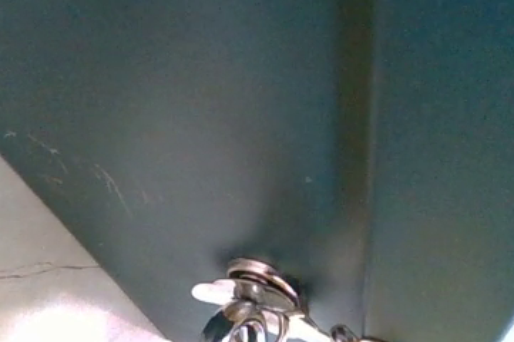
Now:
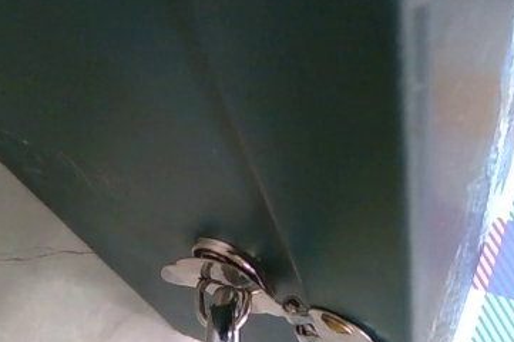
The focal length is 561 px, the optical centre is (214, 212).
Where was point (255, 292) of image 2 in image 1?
[294, 317]
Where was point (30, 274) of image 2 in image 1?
[28, 292]
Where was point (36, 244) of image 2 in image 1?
[36, 259]
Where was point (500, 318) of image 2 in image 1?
hidden
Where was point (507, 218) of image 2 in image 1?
hidden
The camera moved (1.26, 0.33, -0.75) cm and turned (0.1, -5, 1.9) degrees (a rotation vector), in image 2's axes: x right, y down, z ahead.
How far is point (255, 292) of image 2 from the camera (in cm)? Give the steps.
Same point in image 1: (294, 317)
Lens distortion: small
Corrected for the turn = (294, 317) rotated by (-0.1, 5, -1.9) degrees = (348, 316)
Shift in x = 348 − 255 = 93 px
Pixels from centre = 348 − 214 = 134 px
Depth = (focal length × move right − pixels from centre × move ahead) / shift = (561 × 1.26 − 134 × (-0.75)) / 93 = (706.86 − (-100.5)) / 93 = 807.36 / 93 = 8.7 cm
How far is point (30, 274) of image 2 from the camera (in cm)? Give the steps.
Same point in image 1: (28, 292)
Lens distortion: small
Corrected for the turn = (28, 292) rotated by (-0.1, 5, -1.9) degrees = (84, 296)
Shift in x = 84 − 30 = 54 px
Pixels from centre = 84 − 214 = -130 px
Depth = (focal length × move right − pixels from centre × move ahead) / shift = (561 × 1.26 − (-130) × (-0.75)) / 54 = (706.86 − 97.5) / 54 = 609.36 / 54 = 11.3 cm
